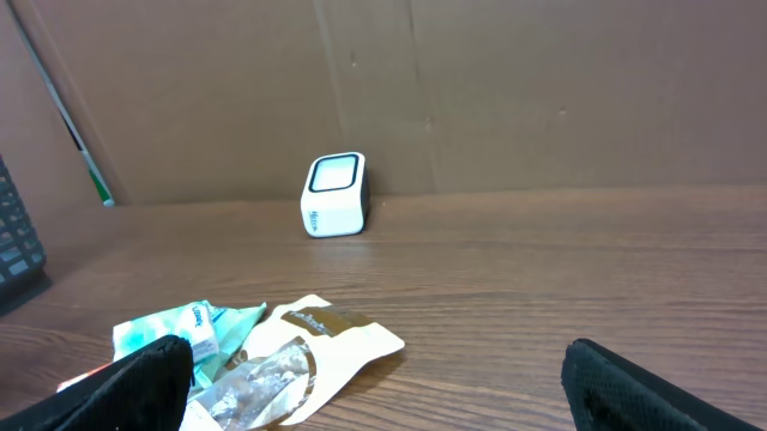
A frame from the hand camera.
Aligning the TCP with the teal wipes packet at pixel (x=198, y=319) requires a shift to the left.
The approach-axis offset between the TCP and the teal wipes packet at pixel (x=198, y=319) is 19.2 cm.
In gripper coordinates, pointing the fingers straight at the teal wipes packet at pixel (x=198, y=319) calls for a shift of 15.8 cm left and 14.9 cm down.
